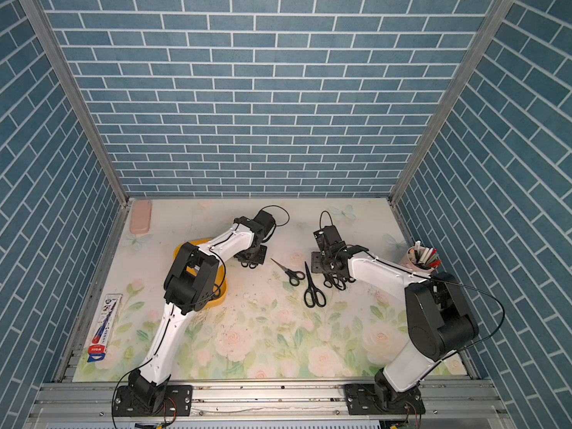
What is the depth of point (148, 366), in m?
0.643
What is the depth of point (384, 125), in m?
1.012
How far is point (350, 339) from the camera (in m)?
0.862
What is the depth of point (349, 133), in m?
1.034
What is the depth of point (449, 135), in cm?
94.5
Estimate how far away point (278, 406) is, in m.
0.745
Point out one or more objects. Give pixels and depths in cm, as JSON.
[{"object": "aluminium base rail", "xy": [234, 417], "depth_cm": 73.5}, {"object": "pink pencil case", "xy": [140, 217], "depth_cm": 113.6}]
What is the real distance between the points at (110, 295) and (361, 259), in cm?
78.0
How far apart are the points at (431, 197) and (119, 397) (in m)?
1.183
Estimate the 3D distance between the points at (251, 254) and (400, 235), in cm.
63.8
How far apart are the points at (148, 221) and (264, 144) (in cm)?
54.6
